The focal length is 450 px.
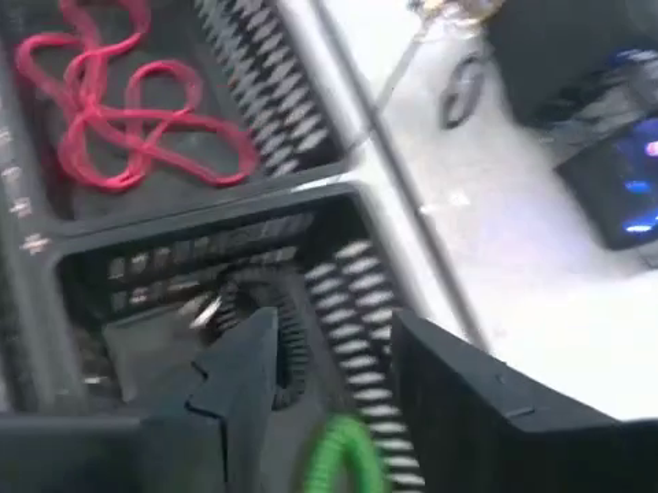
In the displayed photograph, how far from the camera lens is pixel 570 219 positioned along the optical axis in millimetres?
527

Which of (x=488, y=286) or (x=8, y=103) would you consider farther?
(x=488, y=286)

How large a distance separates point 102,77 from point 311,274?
0.130 meters

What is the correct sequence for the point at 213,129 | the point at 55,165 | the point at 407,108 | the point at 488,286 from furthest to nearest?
1. the point at 407,108
2. the point at 488,286
3. the point at 213,129
4. the point at 55,165

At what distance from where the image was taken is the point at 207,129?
20.9cm

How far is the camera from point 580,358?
455mm

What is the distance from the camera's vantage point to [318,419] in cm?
18.3

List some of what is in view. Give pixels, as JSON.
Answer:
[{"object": "green coiled band", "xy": [337, 452]}]

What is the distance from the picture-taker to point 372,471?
17.4 centimetres

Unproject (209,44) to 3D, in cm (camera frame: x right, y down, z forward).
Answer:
(-6.2, -10.5, 22.6)

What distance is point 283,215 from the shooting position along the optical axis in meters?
0.156

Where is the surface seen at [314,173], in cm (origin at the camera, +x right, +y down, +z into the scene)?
(-0.5, -2.7, 16.2)

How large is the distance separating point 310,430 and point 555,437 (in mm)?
144

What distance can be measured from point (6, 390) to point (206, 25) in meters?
0.189

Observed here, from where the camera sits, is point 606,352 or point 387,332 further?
point 606,352

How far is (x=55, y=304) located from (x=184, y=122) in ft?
0.388

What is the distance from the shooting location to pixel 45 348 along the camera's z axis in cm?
10.4

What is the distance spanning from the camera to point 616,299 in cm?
51.0
